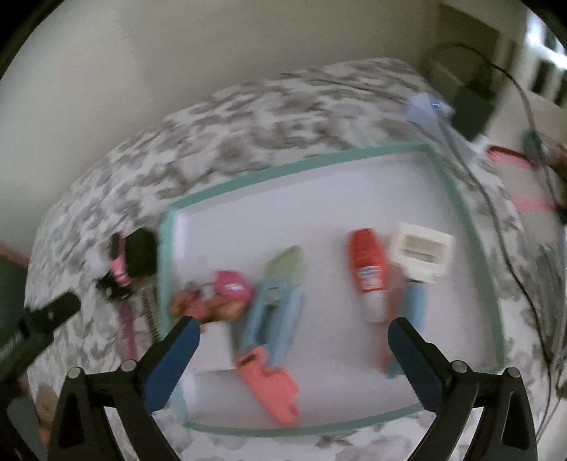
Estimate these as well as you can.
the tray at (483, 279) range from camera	13.7 cm
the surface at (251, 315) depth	17.0 cm
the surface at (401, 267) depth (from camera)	15.5 cm
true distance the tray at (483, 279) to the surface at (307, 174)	19.9 cm
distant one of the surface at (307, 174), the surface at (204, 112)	The surface at (204, 112)
